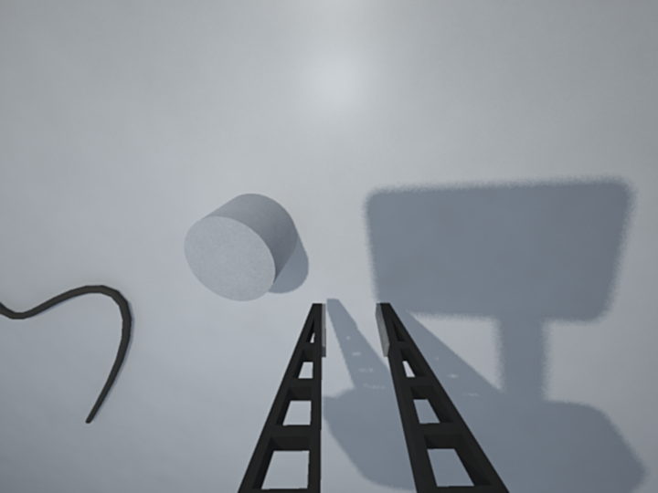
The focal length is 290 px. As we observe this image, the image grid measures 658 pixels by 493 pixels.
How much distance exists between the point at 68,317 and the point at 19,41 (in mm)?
151

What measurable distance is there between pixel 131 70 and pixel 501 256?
151 mm

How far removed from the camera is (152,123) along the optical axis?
112mm

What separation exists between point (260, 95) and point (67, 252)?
0.141 meters

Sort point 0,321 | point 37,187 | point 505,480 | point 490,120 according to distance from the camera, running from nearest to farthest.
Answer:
point 490,120 → point 37,187 → point 505,480 → point 0,321

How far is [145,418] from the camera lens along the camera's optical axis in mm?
226

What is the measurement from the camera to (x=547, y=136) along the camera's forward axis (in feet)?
0.288

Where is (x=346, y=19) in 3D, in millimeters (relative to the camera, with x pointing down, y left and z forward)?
(-66, -5, 85)

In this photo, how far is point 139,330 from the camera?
175mm

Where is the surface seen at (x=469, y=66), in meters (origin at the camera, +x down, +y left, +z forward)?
(-0.052, -0.040, 0.084)

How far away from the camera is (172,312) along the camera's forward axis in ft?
0.529

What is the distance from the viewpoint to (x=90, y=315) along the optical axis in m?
0.178

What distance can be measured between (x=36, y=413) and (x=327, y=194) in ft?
1.160

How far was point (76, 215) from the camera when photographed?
143 mm

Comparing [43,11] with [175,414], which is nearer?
[43,11]

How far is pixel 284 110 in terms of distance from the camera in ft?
0.328

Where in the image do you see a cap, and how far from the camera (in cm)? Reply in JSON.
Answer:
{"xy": [241, 246], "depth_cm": 9.9}

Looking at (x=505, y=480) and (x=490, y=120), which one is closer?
(x=490, y=120)
